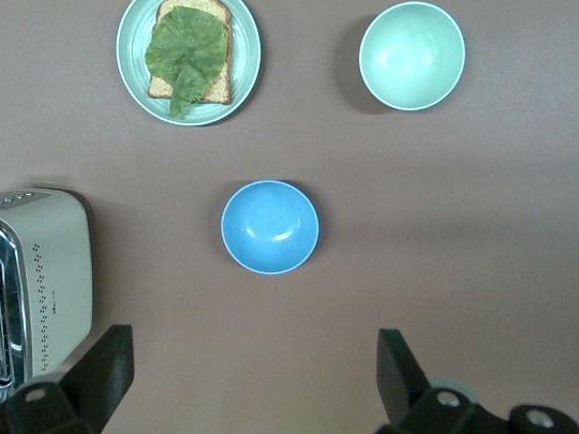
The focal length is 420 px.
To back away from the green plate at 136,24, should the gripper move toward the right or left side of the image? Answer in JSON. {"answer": "right"}
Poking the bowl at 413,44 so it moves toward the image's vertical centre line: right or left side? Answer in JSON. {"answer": "right"}
